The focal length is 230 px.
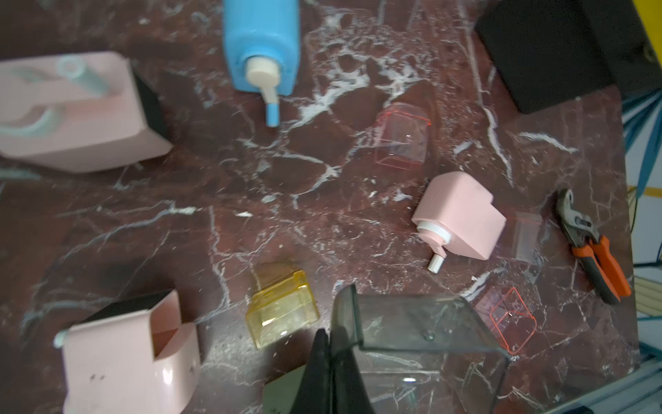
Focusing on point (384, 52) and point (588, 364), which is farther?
point (588, 364)

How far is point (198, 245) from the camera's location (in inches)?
8.72

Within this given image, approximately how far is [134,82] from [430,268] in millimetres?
323

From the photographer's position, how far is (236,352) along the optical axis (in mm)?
228

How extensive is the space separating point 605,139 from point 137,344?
0.680 meters

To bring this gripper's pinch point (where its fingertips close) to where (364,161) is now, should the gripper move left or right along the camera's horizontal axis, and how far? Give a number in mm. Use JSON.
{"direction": "right", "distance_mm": 40}

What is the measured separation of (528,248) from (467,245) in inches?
3.61

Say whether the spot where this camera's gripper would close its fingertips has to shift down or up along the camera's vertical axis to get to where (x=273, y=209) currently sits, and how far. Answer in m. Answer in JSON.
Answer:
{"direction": "up", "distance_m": 0.046}

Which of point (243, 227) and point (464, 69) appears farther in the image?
point (464, 69)

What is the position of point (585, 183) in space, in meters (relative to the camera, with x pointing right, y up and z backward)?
(0.419, 0.035, -0.380)

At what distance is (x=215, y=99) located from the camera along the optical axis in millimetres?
229

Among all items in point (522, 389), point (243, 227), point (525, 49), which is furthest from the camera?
point (522, 389)

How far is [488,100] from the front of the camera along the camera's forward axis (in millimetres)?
326

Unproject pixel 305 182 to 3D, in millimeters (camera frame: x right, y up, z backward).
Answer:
(-27, 24, -251)

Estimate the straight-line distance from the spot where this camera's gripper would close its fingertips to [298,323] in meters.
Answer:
0.117

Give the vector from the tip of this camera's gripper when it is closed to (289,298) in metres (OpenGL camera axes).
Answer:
(-0.036, -0.025, -0.104)

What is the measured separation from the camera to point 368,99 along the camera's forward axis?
0.275m

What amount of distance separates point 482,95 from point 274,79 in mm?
297

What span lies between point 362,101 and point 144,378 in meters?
0.303

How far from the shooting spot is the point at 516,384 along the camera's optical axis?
0.327m

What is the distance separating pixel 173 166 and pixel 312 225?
0.469 feet

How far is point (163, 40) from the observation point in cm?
21.8

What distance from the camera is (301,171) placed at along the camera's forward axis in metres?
0.251

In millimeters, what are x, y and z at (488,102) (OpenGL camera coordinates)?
(222, 135, -326)

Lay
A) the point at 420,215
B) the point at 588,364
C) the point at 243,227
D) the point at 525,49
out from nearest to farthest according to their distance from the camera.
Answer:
the point at 243,227
the point at 420,215
the point at 525,49
the point at 588,364

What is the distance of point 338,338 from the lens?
0.084m

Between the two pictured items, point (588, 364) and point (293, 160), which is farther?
point (588, 364)
